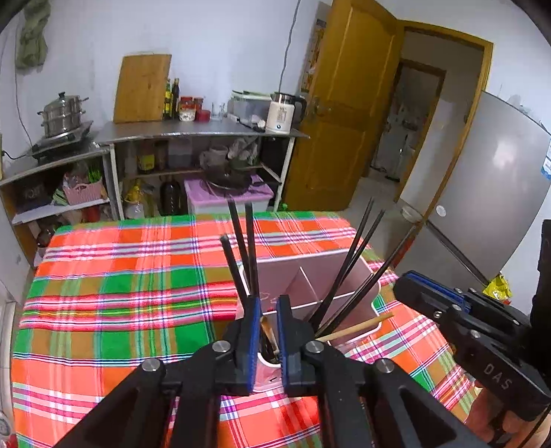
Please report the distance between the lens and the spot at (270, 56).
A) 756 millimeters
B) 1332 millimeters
B
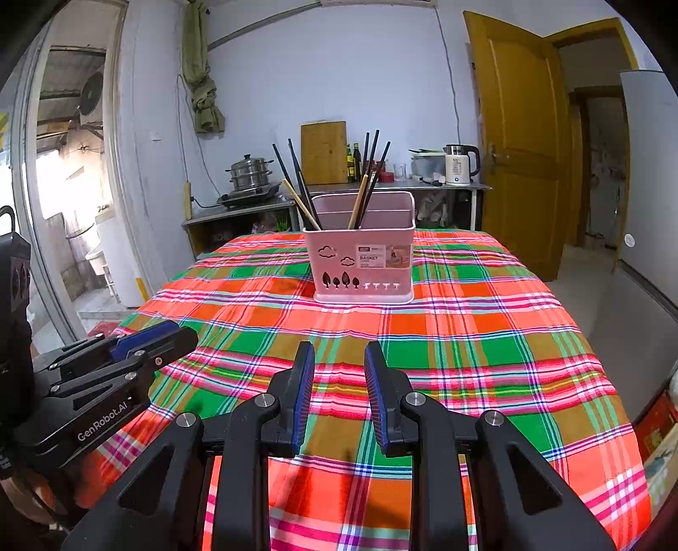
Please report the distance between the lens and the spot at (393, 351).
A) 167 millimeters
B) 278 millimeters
B
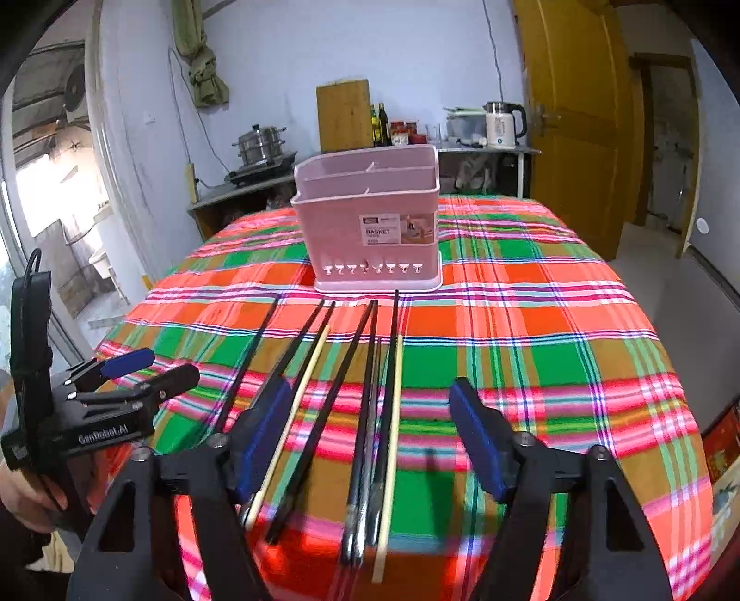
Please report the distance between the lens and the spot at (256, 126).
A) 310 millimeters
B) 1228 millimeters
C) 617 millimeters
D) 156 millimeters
B
